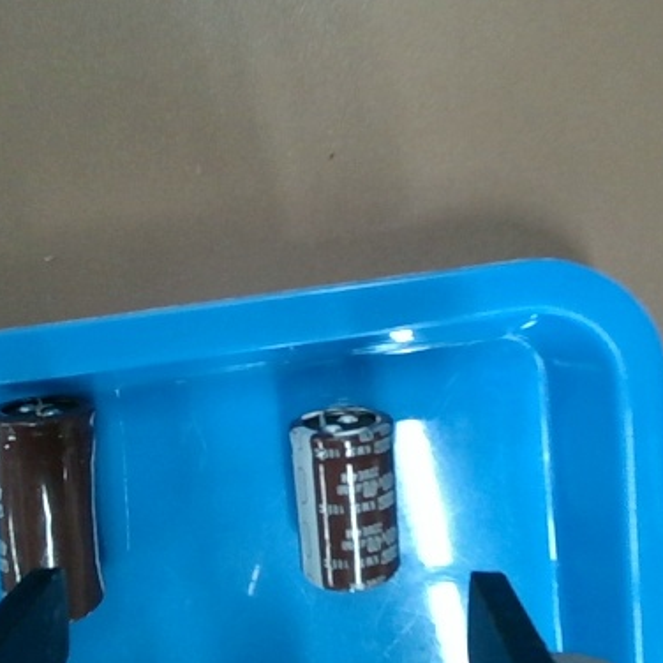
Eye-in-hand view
### What is the separation between the fingertips and the tray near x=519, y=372?
(A) 8.3 in
(B) 5.9 in
(C) 4.1 in
C

### What is the separation between the fingertips and the dark brown capacitor near x=41, y=438?
(A) 2.1 in
(B) 3.0 in
B

